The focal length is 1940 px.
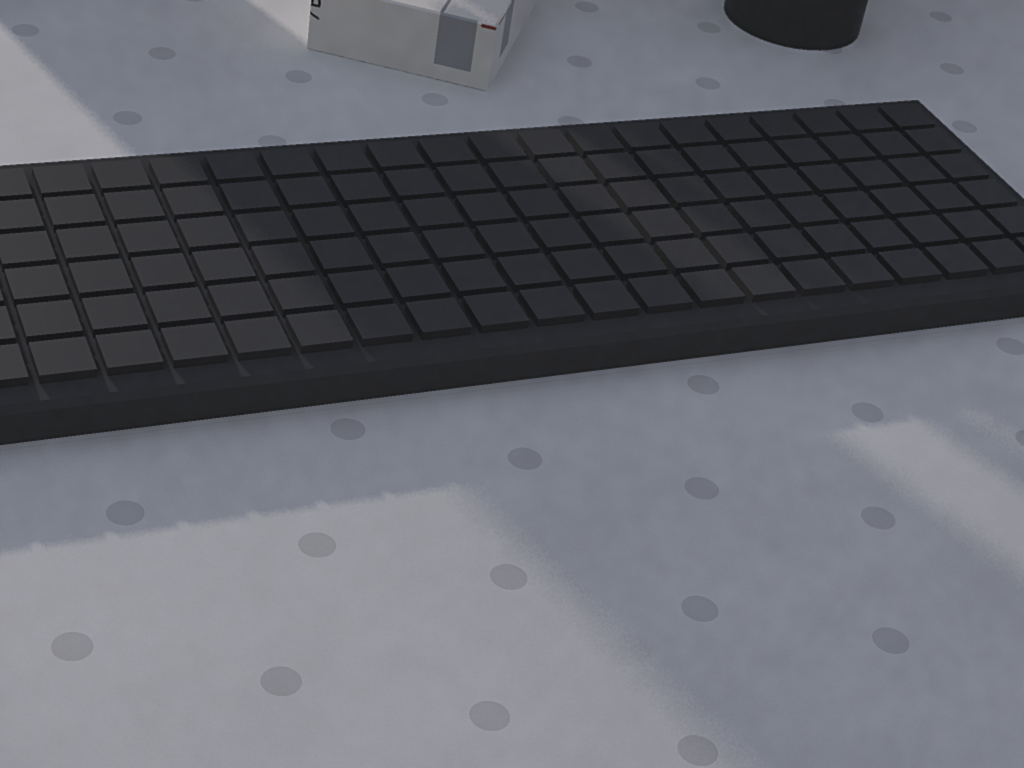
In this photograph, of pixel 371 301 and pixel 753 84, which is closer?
pixel 371 301

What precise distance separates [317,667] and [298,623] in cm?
1.6

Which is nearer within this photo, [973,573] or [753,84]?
[973,573]

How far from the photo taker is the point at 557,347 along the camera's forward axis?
0.594m

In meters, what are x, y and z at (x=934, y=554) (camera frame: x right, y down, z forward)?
(0.122, 0.049, 0.559)

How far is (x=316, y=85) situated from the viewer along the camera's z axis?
733 mm

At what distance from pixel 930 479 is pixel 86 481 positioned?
0.820 ft

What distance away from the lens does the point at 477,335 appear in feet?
1.937

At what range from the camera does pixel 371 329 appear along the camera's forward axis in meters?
0.580

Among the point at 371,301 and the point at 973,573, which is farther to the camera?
the point at 371,301

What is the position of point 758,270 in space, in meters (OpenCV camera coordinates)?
(0.081, -0.037, 0.638)

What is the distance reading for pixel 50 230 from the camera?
1.981 feet

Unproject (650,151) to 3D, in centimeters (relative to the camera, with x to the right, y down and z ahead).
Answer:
(5.0, -8.3, 69.3)

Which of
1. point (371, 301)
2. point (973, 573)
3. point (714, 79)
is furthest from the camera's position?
point (714, 79)

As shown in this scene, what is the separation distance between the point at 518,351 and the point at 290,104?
0.181 m

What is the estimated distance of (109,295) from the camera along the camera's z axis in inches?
22.77

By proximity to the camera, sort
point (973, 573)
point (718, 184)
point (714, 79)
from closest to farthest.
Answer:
1. point (973, 573)
2. point (718, 184)
3. point (714, 79)

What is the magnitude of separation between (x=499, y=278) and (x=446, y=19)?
16.3cm

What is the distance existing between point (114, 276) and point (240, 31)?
207 millimetres

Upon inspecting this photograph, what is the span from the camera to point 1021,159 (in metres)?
0.766

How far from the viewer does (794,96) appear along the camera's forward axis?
78.3 cm

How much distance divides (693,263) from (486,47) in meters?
0.151

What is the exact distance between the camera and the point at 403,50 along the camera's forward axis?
746 millimetres
